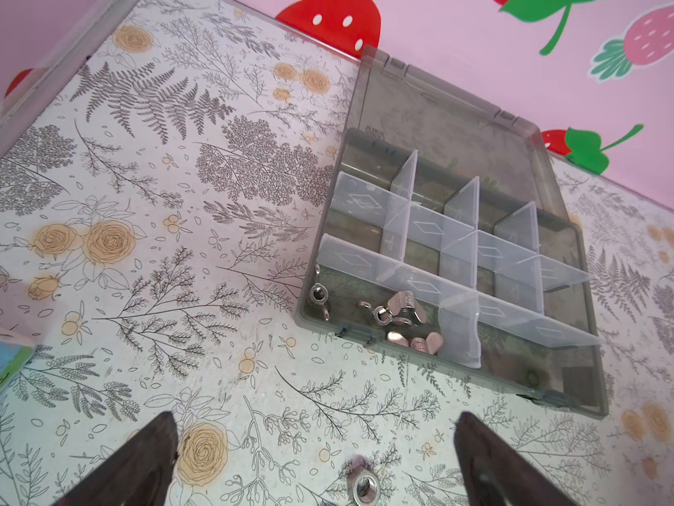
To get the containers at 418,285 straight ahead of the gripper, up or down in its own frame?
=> The gripper should go down.
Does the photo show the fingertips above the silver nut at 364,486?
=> Yes.
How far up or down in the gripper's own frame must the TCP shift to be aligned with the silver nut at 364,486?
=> Shift 0.166 m down.
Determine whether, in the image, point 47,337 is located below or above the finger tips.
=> Point 47,337 appears above the finger tips in the image.
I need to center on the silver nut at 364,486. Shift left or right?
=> Right, as far as I can tell.
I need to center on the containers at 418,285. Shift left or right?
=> Right, as far as I can tell.
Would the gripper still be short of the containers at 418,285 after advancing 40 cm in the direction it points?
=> no
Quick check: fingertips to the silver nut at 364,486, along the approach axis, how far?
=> 0.070 m along the approach axis.
